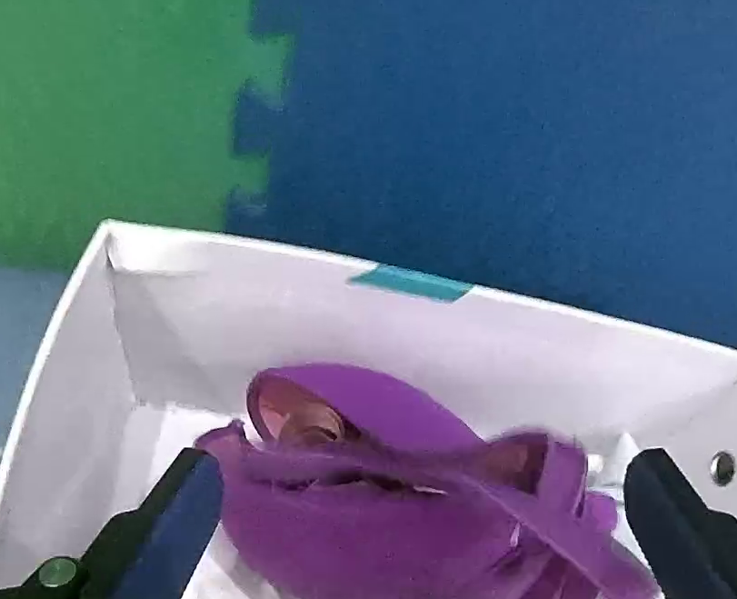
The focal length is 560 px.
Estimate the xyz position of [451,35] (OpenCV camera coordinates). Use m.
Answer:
(0.038, -0.130, 0.250)

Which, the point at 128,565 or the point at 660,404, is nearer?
the point at 128,565

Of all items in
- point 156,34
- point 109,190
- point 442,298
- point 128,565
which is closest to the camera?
point 128,565

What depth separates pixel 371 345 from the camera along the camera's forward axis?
0.219m

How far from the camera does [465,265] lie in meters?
0.378

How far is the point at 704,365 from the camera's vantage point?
0.230 metres

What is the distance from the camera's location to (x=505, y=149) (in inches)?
11.95

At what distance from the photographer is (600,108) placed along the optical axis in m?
0.275

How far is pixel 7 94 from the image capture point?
0.265 metres

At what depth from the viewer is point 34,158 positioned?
299 millimetres

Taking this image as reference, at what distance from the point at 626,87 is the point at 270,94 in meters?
0.193

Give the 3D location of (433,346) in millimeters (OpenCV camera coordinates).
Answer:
(26, 19, 218)

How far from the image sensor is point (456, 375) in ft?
0.761

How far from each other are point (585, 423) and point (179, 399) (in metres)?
0.200

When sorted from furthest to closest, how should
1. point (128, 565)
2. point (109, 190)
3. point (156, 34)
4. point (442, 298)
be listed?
point (109, 190), point (156, 34), point (442, 298), point (128, 565)

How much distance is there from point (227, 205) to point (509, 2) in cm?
20.5

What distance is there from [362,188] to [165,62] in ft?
0.454

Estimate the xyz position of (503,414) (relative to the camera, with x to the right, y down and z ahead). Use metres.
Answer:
(0.064, 0.055, 0.257)

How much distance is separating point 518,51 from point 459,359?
0.157 m

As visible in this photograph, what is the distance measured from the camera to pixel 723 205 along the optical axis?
32.2 centimetres

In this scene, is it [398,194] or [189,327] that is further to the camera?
[398,194]

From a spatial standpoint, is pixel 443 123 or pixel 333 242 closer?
pixel 443 123

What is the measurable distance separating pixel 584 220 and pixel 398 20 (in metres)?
0.180
